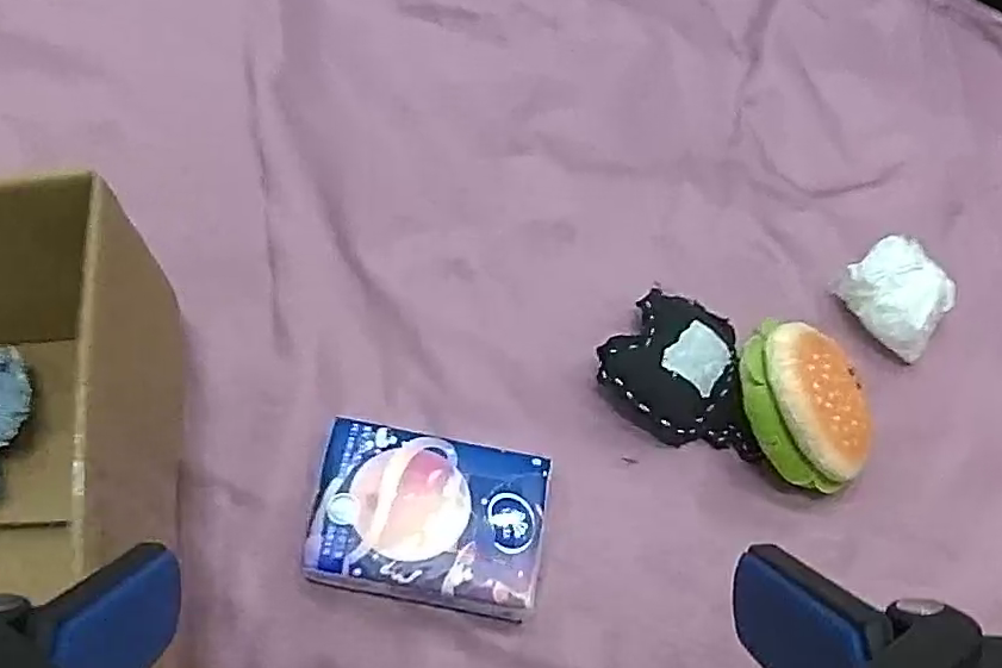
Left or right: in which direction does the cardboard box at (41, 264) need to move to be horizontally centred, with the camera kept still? Right
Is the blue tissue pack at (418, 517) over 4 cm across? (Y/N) Y
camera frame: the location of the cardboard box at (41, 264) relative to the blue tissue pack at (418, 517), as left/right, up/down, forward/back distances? Left: 12.0 cm, up: 7.8 cm, back: 1.1 cm
